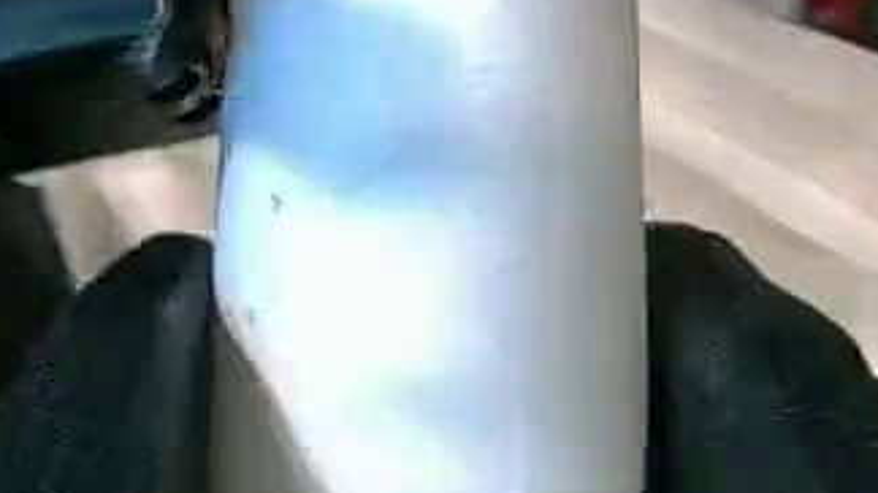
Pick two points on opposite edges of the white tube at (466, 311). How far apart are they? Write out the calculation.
Actual size ≈ 3.4 cm
Opposite edges: (226, 311), (640, 311)
Size in pixels = 640 - 226 = 414 px
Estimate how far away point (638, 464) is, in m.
0.08
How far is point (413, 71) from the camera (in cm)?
8.6
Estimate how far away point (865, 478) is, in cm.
6.7
